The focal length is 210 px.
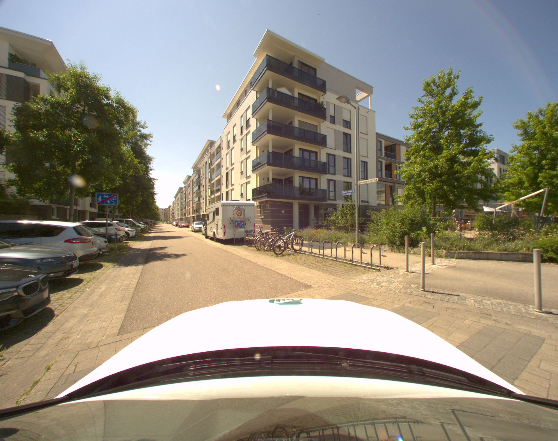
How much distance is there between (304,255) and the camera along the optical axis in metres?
8.22

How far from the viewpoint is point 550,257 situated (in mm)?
7064

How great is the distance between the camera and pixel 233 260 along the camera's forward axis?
781cm

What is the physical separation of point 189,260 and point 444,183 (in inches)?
473

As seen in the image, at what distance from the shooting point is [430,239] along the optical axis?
26.5 ft

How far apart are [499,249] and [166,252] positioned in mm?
13785

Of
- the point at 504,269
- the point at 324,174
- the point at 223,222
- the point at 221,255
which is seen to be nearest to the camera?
the point at 504,269

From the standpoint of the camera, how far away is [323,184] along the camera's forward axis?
73.4ft

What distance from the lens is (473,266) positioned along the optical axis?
5.82 meters

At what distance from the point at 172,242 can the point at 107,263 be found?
24.7 feet

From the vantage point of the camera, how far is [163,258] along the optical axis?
8.55m

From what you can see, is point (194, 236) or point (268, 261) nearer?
point (268, 261)

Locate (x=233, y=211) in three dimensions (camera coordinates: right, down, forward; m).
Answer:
(-3.02, -0.46, 12.84)

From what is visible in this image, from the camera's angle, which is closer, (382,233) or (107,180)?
(382,233)

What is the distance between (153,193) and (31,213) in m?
9.08

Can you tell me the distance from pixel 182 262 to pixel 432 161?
11.9m

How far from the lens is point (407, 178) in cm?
1115

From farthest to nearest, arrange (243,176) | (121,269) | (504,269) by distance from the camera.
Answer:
(243,176)
(121,269)
(504,269)

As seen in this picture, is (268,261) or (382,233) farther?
(382,233)

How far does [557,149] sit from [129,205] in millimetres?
34883

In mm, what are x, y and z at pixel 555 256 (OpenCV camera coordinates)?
(8821, 1187, 6748)

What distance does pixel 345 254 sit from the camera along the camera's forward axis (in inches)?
326

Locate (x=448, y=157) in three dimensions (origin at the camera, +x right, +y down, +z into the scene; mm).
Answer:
(8543, -3145, 10788)
